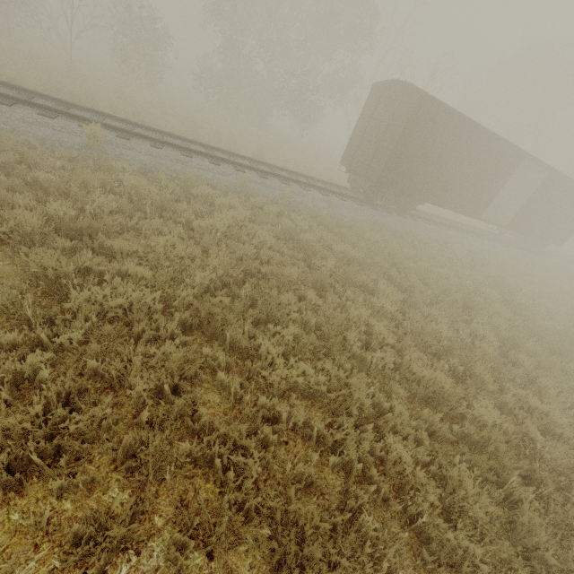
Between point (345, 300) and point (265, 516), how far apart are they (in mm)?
4973

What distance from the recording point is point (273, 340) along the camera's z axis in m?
4.52

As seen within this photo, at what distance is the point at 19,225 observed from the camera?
4539mm

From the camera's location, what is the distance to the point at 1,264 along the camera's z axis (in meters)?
4.45

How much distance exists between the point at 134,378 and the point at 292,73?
25.7 m

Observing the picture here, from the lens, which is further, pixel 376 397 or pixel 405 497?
pixel 376 397

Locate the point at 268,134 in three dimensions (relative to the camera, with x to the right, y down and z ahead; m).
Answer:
(-1.60, -13.22, 24.95)

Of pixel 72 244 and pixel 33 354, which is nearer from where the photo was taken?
pixel 33 354

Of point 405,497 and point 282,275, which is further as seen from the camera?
point 282,275

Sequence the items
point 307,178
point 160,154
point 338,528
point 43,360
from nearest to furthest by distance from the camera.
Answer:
1. point 338,528
2. point 43,360
3. point 160,154
4. point 307,178

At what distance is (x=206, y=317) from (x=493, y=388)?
532 cm

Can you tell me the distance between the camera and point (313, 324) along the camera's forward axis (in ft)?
18.0

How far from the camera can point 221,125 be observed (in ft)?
71.4

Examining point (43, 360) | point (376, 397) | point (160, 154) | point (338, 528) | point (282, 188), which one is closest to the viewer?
point (338, 528)

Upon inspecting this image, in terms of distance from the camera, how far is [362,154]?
1353cm

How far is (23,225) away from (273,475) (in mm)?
5394

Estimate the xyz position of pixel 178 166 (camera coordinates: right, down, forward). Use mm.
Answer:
(-3619, -4006, 9531)

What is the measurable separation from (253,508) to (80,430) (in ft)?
6.53

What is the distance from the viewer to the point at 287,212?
33.7ft

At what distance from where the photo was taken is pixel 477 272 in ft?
40.0

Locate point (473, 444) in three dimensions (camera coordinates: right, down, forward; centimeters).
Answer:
(299, 253, 461)

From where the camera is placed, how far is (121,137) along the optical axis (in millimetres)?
9312
